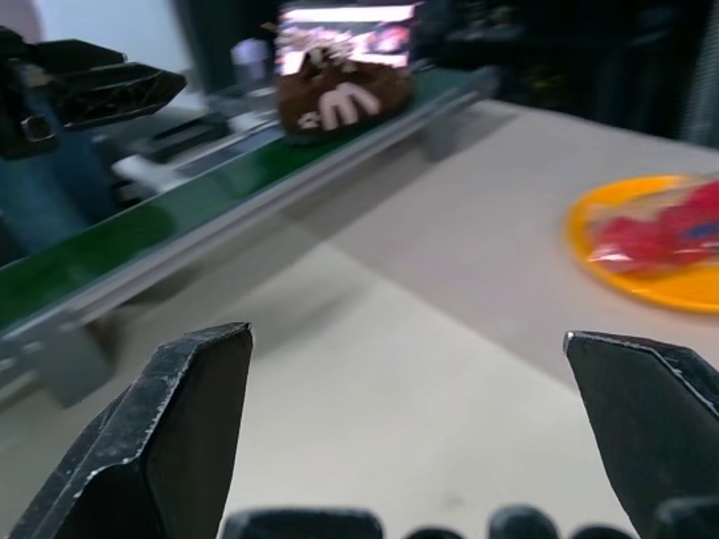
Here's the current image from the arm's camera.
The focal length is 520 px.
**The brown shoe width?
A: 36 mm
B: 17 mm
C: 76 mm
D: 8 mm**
C

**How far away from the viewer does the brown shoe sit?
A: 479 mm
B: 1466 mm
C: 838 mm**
A

